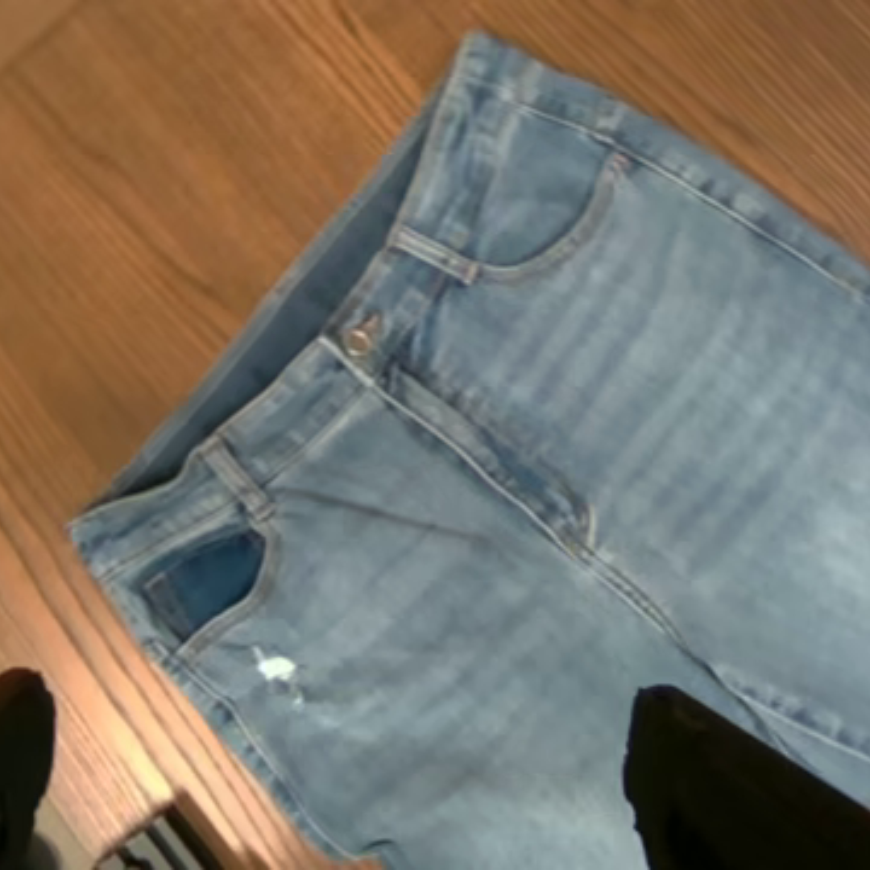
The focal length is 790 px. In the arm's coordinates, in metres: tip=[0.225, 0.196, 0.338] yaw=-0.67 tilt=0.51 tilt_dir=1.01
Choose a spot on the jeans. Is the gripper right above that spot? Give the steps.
Jeans: at (581, 457)
Going straight down, the gripper lands at: (382, 529)
Gap right in the image ≈ 0.110 m
Gap up in the image ≈ 0.040 m
Image right, in the arm's axes = (cos(yaw), sin(yaw)) = (cos(-0.67), sin(-0.67)) = (0.784, -0.621)
Image up, in the arm's axes = (-sin(yaw), cos(yaw)) = (0.621, 0.784)
Move = gap right * image right + gap up * image up = 0.110 * (0.784, -0.621) + 0.040 * (0.621, 0.784) = (0.111, -0.037) m
Target = tip + move = (0.225, 0.196) + (0.111, -0.037) = (0.336, 0.159) m
Length of the move = sqrt(0.111^2 + (-0.037)^2) = 0.117 m
Lined up (within 0.02 m)? 0.117 >= 0.02, so no
